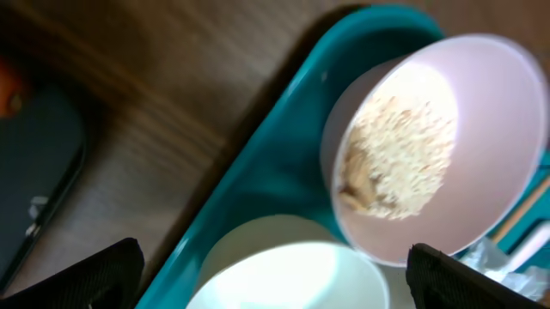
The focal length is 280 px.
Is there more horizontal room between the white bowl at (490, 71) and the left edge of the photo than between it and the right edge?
Yes

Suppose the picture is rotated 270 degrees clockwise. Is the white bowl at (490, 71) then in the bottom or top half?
Top

